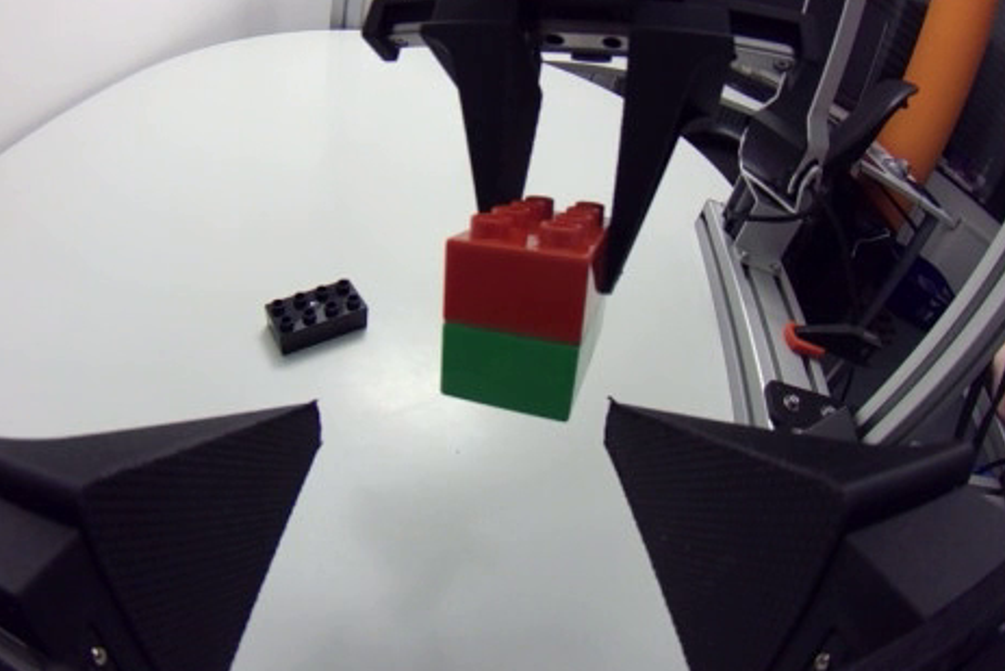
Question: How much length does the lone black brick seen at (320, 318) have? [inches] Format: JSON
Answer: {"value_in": 2.6}

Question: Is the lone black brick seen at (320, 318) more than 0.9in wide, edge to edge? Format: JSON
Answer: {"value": true}

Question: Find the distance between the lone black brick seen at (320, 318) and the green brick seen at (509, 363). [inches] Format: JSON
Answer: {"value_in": 8.9}

